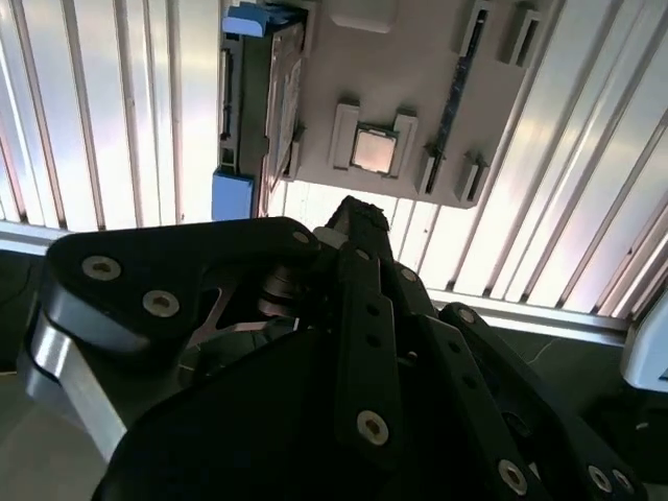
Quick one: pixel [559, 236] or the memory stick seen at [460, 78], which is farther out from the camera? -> pixel [559, 236]
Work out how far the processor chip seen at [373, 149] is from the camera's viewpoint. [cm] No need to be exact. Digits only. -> 34
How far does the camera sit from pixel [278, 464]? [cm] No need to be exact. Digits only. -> 6
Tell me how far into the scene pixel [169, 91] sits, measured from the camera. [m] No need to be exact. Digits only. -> 0.34
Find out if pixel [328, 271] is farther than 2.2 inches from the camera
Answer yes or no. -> yes
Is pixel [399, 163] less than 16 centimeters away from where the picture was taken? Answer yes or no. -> no
